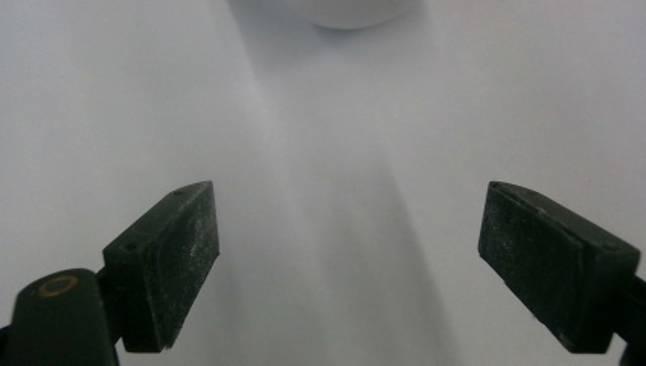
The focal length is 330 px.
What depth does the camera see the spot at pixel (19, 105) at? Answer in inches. 6.1in
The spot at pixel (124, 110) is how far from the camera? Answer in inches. 6.0in
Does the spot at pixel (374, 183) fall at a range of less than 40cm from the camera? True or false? True
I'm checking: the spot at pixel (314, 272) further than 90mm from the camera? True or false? True
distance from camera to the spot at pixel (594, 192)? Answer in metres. 0.147m
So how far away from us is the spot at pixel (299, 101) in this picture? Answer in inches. 6.0in
